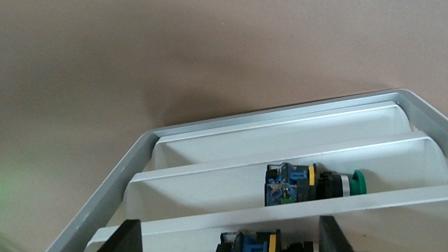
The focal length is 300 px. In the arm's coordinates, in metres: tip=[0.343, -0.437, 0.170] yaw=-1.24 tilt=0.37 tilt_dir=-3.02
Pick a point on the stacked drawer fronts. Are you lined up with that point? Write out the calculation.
Stacked drawer fronts: pixel (281, 209)
Going straight down, the gripper lands at: (253, 99)
Error right in the picture ≈ 0.027 m
Error up in the picture ≈ -0.010 m
Picture right, in the arm's axes = (cos(yaw), sin(yaw)) = (cos(-1.24), sin(-1.24)) = (0.325, -0.946)
Picture up, in the arm's axes = (-sin(yaw), cos(yaw)) = (0.946, 0.325)
Move = error right × picture right + error up × picture up = 0.027 × (0.325, -0.946) + (-0.010) × (0.946, 0.325) = (-0.001, -0.029) m
New position = tip + move = (0.343, -0.437) + (-0.001, -0.029) = (0.342, -0.466) m
Length of the move = √((-0.001)² + (-0.029)²) = 0.029 m
Lined up (within 0.02 m)? 0.029 ≥ 0.02, so no
